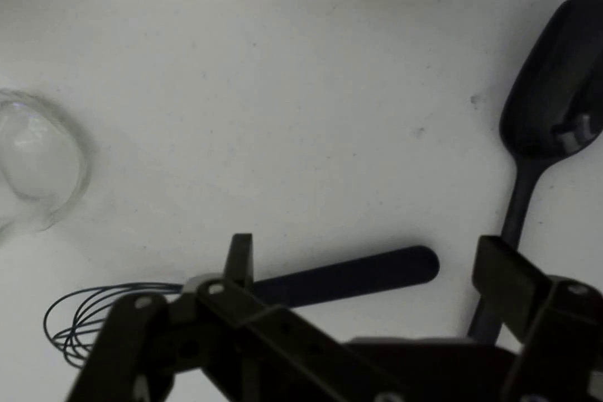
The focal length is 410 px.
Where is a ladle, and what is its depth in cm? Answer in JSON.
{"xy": [564, 84], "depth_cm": 20.1}
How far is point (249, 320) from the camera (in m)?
0.094
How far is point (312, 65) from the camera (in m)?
0.236
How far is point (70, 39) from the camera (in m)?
0.246
